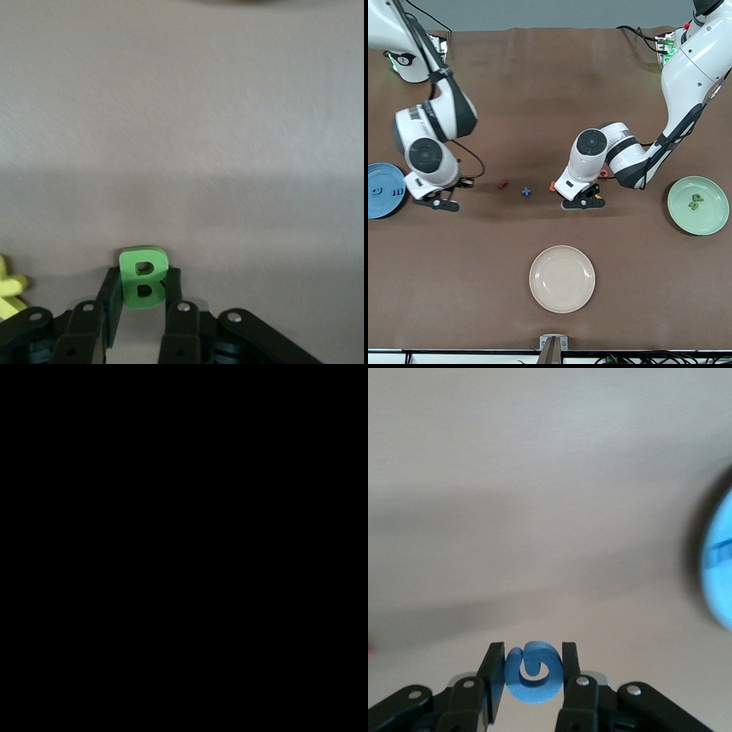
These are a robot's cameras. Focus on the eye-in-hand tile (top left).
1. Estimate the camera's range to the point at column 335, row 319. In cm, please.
17.5 cm
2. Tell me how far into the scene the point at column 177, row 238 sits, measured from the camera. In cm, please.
16.1 cm
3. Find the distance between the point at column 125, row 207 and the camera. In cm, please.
15.6 cm
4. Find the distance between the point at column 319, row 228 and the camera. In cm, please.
17.1 cm
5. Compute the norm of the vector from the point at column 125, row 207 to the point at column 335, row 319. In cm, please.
13.8 cm
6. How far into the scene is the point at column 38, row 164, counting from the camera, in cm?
14.9 cm
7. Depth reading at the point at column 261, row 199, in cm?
16.6 cm
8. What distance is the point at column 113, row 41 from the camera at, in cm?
15.1 cm
